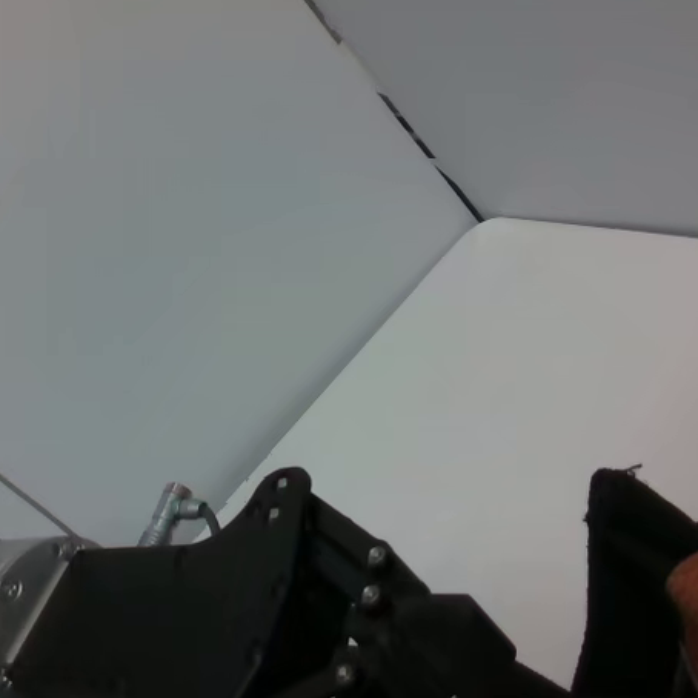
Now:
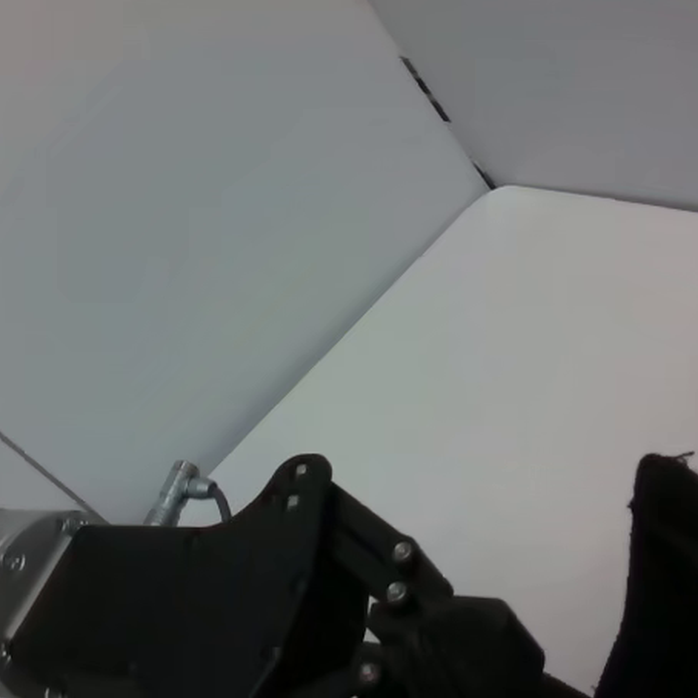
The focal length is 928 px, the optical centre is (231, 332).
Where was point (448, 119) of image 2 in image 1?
[432, 155]
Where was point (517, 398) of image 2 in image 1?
[507, 423]
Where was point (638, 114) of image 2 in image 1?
[613, 142]
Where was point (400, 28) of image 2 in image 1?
[381, 68]
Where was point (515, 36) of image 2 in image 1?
[491, 71]
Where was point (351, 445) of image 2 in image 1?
[347, 475]
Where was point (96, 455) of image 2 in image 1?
[96, 494]
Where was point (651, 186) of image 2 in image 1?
[630, 212]
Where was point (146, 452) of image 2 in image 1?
[146, 490]
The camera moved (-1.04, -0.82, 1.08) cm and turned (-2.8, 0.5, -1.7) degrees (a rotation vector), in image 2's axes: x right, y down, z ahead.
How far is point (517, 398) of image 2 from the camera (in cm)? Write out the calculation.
Match in image 1: (507, 423)
Lens distortion: small
With the camera's turn undone = (507, 423) rotated by (2.8, -0.5, 1.7) degrees = (495, 385)
Shift in x = 495 - 517 = -22 px
Pixels from centre = 495 - 231 = 264 px
Depth = (focal length × move right - pixels from centre × move ahead) / shift = (928 × (-1.04) - 264 × 1.08) / (-22) = (-965.12 - 285.12) / (-22) = -1250.24 / (-22) = 56.8 cm
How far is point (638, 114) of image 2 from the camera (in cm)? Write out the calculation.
Match in image 1: (613, 142)
Lens distortion: small
With the camera's turn undone = (613, 142) rotated by (2.8, -0.5, 1.7) degrees = (614, 106)
Shift in x = 614 - 638 = -24 px
Pixels from centre = 614 - 231 = 383 px
Depth = (focal length × move right - pixels from centre × move ahead) / shift = (928 × (-1.04) - 383 × 1.08) / (-24) = (-965.12 - 413.64) / (-24) = -1378.76 / (-24) = 57.4 cm
